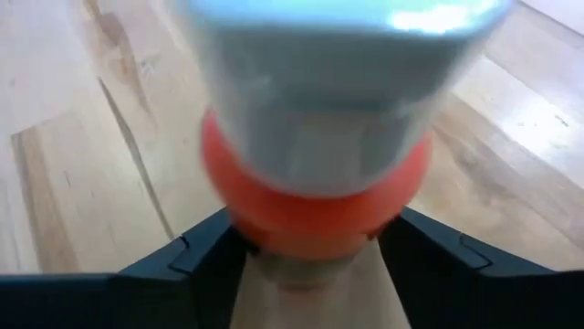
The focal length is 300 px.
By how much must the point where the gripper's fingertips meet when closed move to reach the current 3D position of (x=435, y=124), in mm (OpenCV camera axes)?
(55, -35, 25)

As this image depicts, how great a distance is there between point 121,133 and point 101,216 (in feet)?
0.127

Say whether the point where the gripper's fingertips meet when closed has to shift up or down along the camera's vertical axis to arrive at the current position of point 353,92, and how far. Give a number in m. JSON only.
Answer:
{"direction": "up", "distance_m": 0.030}

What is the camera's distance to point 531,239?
4.25 inches

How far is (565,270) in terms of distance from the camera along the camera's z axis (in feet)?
0.337

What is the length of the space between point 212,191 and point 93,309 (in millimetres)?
84

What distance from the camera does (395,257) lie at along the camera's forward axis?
9.0 cm

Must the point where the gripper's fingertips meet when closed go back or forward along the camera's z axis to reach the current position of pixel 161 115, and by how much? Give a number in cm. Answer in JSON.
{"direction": "forward", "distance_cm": 2.9}

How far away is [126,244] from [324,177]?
0.089m

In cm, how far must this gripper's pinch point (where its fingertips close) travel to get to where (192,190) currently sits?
5.2

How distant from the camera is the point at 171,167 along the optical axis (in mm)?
125

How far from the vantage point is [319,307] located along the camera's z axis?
0.323 ft

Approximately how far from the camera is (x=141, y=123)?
13.6 centimetres

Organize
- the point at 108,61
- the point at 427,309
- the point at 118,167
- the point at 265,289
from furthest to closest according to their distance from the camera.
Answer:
the point at 108,61, the point at 118,167, the point at 265,289, the point at 427,309

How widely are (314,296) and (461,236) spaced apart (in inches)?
2.01

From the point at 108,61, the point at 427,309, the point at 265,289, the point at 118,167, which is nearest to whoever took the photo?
the point at 427,309

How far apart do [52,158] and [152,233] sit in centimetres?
6.1

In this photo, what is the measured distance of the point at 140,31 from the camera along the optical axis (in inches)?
6.61

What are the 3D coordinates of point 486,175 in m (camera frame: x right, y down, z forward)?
(0.081, 0.005, 0.121)

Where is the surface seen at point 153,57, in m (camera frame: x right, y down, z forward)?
(-0.073, -0.056, 0.157)

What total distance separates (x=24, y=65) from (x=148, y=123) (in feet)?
0.279

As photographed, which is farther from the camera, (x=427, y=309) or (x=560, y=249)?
(x=560, y=249)

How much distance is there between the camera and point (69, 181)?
0.401 feet

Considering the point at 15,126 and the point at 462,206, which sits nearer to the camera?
the point at 462,206

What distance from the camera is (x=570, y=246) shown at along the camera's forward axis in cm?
10.7

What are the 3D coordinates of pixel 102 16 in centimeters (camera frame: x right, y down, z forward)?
(-11.1, -8.6, 17.5)

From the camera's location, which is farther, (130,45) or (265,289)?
(130,45)
